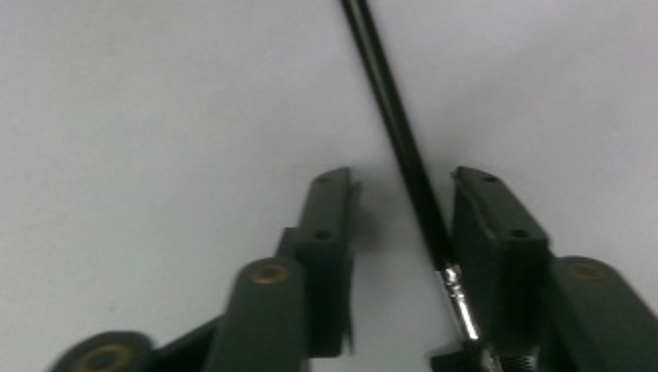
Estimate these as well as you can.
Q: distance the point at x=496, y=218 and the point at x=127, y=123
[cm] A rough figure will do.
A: Roughly 9 cm.
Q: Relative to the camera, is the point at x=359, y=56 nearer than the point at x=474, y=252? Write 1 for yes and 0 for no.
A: 0
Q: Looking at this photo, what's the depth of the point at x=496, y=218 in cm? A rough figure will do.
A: Roughly 7 cm.
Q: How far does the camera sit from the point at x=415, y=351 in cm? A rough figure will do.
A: Roughly 11 cm.
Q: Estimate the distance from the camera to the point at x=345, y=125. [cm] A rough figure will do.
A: Roughly 10 cm.
